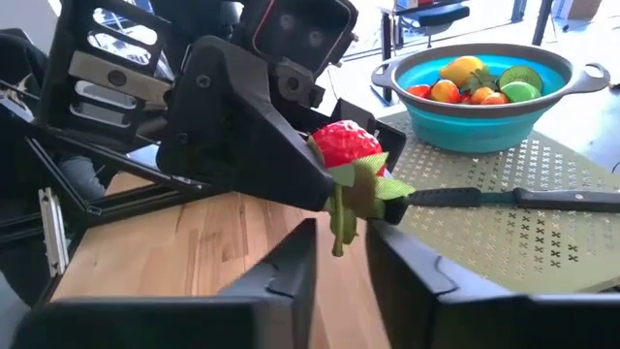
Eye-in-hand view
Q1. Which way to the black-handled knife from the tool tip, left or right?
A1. right

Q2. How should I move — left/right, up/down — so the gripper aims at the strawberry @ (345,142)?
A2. left: 0 mm; up: 27 mm

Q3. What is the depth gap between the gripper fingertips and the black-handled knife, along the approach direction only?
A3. 159 mm

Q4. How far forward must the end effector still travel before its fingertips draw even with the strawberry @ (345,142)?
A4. 13 mm

